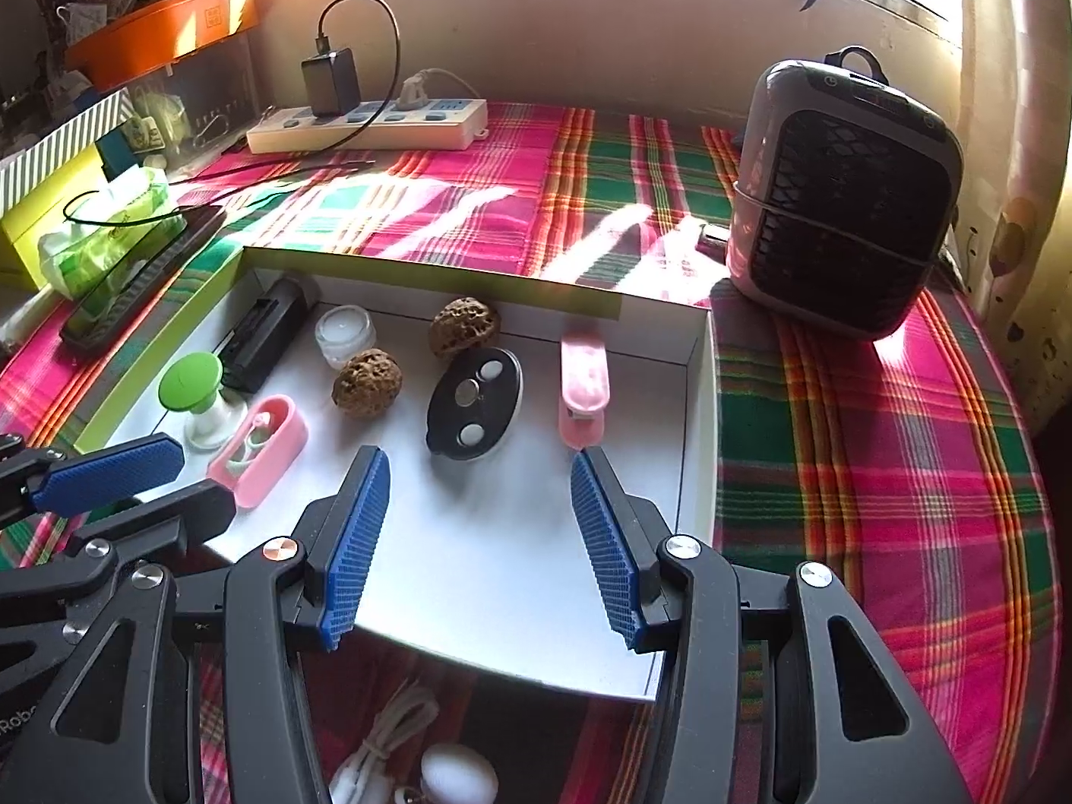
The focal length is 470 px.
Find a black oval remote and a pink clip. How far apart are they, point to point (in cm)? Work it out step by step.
Black oval remote: pixel (477, 398), depth ≈ 16.6 cm
Pink clip: pixel (583, 353), depth ≈ 17.7 cm
Gap in the image plane ≈ 4.4 cm
Depth gap = 17.7 - 16.6 = 1.1 cm
Total distance = √(gap in the image plane² + depth gap²) = √(4.4² + 1.1²) = 4.5 cm
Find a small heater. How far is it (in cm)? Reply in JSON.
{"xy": [849, 185], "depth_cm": 14.8}
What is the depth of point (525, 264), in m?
0.257
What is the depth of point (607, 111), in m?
0.436
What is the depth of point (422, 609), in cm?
13.5
